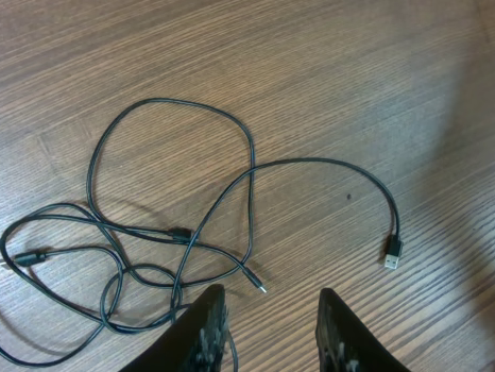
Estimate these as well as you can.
What lateral offset do the fingertips have to make up to be aligned with the small plug at column 394, row 246? I need it in cm. Digits only. Count right as positive.
+12.4
gripper pushed 50 cm where it points... still short of the small plug at column 394, row 246? (Y/N)
N
